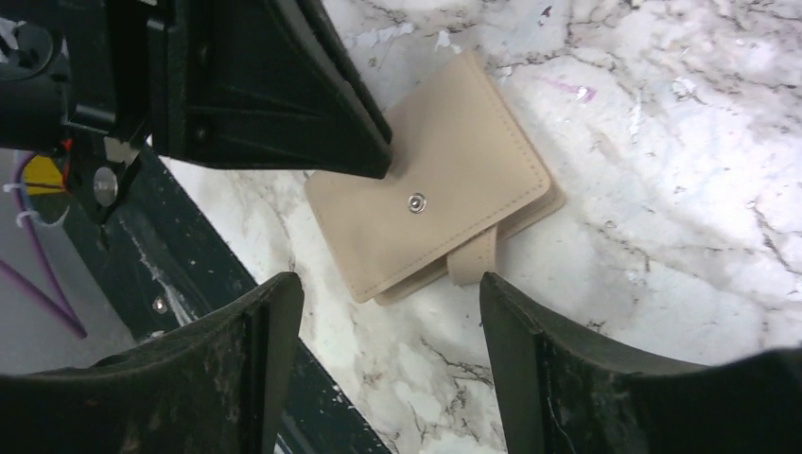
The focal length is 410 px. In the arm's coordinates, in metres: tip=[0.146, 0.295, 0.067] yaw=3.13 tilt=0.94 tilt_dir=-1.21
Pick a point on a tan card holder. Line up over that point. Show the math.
Tan card holder: pixel (413, 226)
Spot straight below the gripper: (426, 271)
Offset right in the image ≈ -0.005 m
Offset up in the image ≈ 0.020 m
Image right, in the arm's axes = (cos(yaw), sin(yaw)) = (cos(3.13), sin(3.13)) = (-1.000, 0.012)
Image up, in the arm's axes = (-sin(yaw), cos(yaw)) = (-0.012, -1.000)
Move = offset right × image right + offset up × image up = -0.005 × (-1.000, 0.012) + 0.020 × (-0.012, -1.000) = (0.005, -0.020) m
Target = tip + move = (0.146, 0.295) + (0.005, -0.020) = (0.151, 0.275) m
Length of the move = √(0.005² + (-0.020)²) = 0.021 m
Lined up already (within 0.02 m)? 0.021 ≥ 0.02, so no
